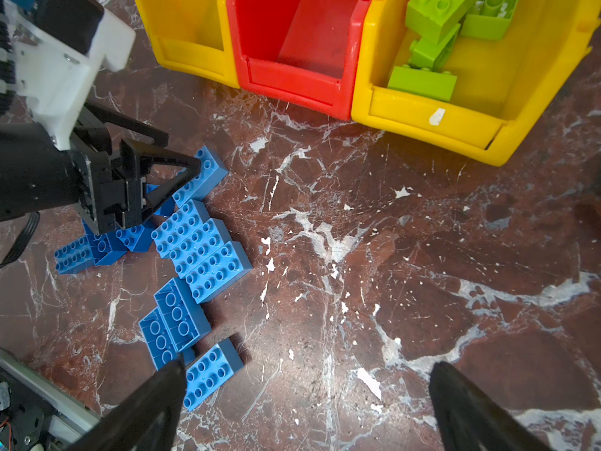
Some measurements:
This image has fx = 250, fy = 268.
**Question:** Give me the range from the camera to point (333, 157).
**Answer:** Approx. 251 millimeters

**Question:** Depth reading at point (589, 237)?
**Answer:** Approx. 183 millimeters

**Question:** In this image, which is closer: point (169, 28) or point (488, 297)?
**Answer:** Point (488, 297)

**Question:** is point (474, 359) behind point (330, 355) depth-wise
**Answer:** No

